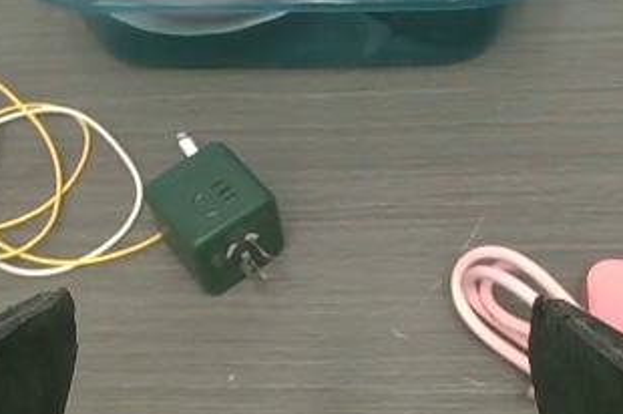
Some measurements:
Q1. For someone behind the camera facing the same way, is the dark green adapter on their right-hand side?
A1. No.

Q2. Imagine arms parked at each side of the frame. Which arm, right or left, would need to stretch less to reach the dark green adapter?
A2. Left.

